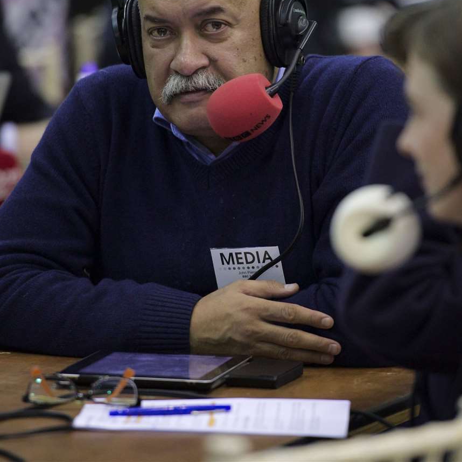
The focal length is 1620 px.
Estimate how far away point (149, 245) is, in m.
2.04
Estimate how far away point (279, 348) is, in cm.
185.5
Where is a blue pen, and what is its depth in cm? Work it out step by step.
Location: (168, 410)
Edges: (109, 412), (230, 407)
Span in pixels = sqrt((230 - 109)**2 + (412 - 407)**2) = 121 px
True span ~ 12.4 cm
Depth = focal length * true span / span in pixels = 1620 * 12.4 / 121 = 166.0 cm
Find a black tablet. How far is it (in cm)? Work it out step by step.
Location: (155, 370)
Edges: (60, 371), (246, 361)
Span in pixels = sqrt((246 - 60)**2 + (371 - 361)**2) = 186 px
True span ~ 20.4 cm
Depth = focal length * true span / span in pixels = 1620 * 20.4 / 186 = 177.7 cm
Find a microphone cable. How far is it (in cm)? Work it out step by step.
Location: (296, 182)
Edges: (279, 262), (314, 22)
Span in pixels = sqrt((314 - 279)**2 + (262 - 22)**2) = 243 px
True span ~ 29.5 cm
Depth = focal length * true span / span in pixels = 1620 * 29.5 / 243 = 196.7 cm
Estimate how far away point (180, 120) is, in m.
2.02
